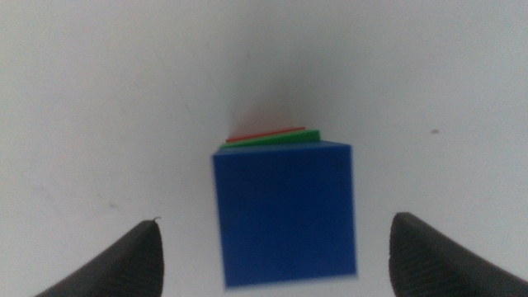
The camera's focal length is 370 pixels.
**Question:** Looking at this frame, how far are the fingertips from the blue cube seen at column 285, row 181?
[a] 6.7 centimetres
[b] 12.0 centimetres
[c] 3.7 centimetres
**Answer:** [c] 3.7 centimetres

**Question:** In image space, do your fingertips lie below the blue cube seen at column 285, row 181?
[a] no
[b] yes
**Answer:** [b] yes

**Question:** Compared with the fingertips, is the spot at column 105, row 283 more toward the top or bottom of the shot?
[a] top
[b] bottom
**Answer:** [b] bottom

